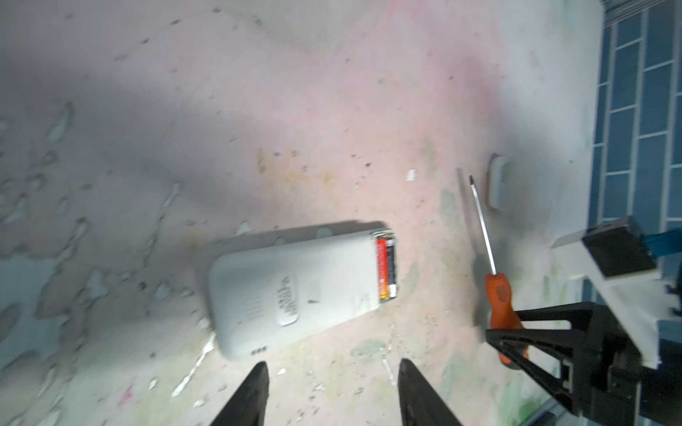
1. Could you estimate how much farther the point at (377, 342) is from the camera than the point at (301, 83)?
4.6 cm
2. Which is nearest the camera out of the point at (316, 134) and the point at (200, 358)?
the point at (200, 358)
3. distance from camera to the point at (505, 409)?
33.1 cm
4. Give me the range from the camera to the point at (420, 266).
22.0 cm
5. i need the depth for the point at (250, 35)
13.5 cm
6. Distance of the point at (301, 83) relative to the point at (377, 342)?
18.9 cm
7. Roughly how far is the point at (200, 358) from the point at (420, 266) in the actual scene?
18.0 cm
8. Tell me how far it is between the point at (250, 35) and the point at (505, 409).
48.2 cm
